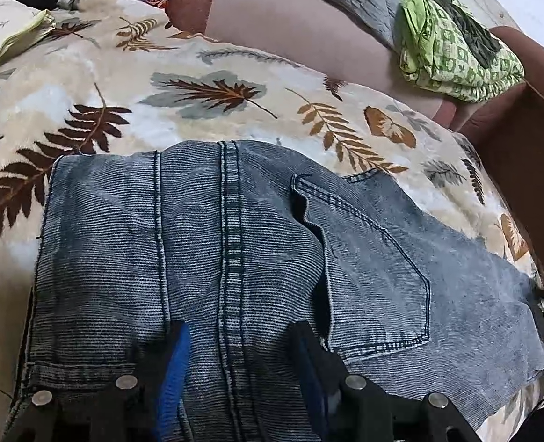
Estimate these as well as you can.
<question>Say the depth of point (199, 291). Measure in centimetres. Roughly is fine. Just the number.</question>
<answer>12</answer>
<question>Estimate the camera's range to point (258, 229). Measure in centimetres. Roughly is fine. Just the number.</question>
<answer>14</answer>
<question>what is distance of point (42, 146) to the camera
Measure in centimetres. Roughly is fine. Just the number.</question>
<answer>15</answer>
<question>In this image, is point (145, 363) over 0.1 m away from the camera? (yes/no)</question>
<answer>No</answer>
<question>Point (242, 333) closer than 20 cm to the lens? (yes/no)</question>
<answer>Yes</answer>
